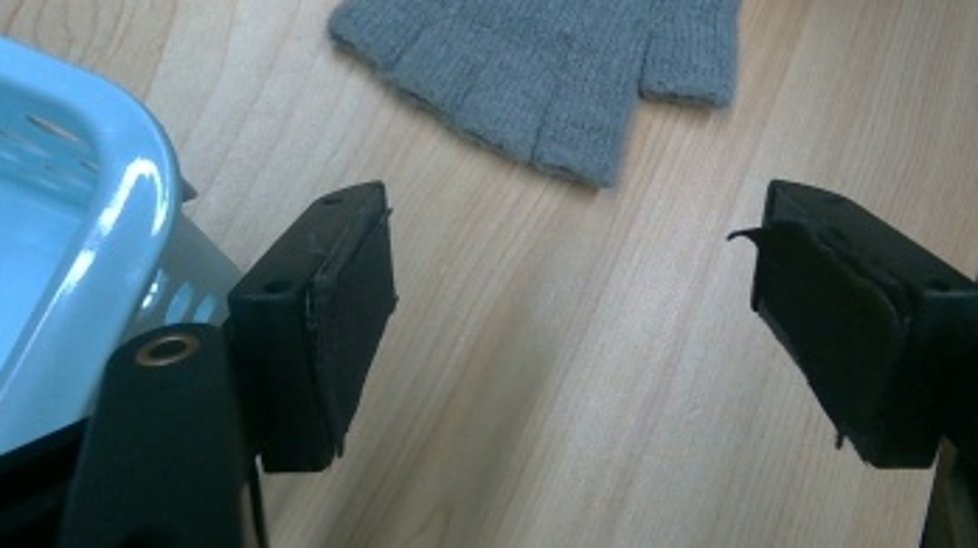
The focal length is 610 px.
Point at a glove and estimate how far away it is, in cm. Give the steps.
Position in the image: (543, 7)
Endpoints: (335, 42), (734, 42)
Apparent span = 734 - 335 = 399 px
Actual span ≈ 12.0 cm
Distance from the camera = focal length * actual span / apparent span = 610 * 12.0 / 399 = 18.3 cm
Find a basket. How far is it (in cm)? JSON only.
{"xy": [80, 265], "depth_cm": 7.4}
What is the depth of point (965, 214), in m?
0.198
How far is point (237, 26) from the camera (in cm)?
17.3
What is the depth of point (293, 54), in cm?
17.4
